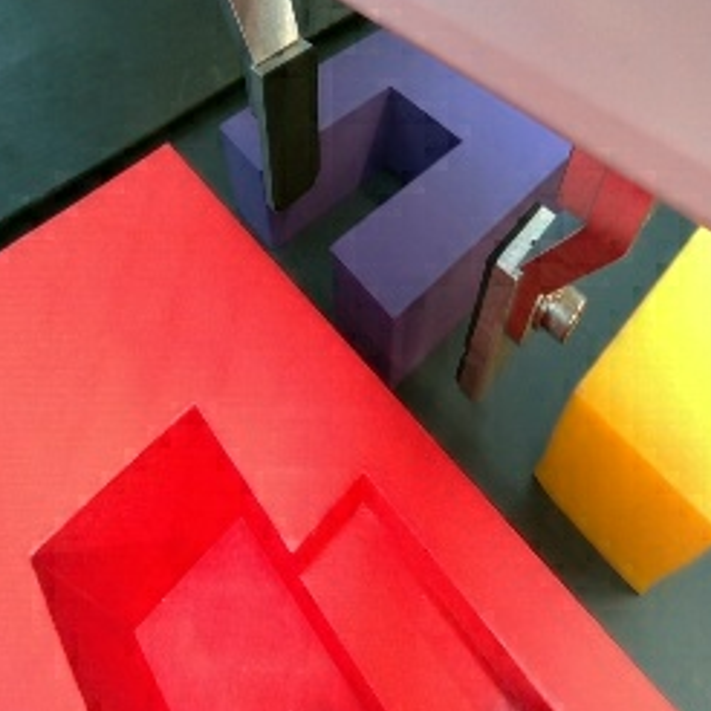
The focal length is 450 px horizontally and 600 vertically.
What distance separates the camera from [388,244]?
0.146 metres

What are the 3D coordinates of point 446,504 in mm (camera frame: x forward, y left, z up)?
(81, -16, -20)

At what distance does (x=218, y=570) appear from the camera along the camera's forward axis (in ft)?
0.403

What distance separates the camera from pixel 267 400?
3.58 inches

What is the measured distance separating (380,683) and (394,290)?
0.272 ft

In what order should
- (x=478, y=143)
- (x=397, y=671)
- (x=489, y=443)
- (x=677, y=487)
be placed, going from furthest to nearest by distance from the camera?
(x=478, y=143), (x=489, y=443), (x=677, y=487), (x=397, y=671)

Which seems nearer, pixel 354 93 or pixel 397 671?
pixel 397 671

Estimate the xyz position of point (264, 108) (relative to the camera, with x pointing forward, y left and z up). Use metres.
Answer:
(0.136, 0.027, 0.056)

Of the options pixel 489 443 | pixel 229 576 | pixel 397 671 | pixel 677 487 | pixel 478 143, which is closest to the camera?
pixel 397 671

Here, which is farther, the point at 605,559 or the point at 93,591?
the point at 605,559

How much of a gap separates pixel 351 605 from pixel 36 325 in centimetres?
8.3

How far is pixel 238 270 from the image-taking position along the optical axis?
4.20 inches

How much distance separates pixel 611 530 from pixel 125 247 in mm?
138

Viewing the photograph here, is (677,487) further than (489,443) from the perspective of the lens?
No

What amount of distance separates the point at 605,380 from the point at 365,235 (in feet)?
0.250

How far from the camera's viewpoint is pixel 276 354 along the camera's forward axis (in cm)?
9.6

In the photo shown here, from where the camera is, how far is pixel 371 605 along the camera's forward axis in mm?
82

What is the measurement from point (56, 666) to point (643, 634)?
0.135m

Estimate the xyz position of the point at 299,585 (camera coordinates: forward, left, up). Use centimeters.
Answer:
(9.4, 1.2, -3.6)

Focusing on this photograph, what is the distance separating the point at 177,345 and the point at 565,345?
132mm

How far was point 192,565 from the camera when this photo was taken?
0.400 ft

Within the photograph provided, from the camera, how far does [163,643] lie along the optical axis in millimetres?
114

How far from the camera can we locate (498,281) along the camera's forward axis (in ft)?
0.333
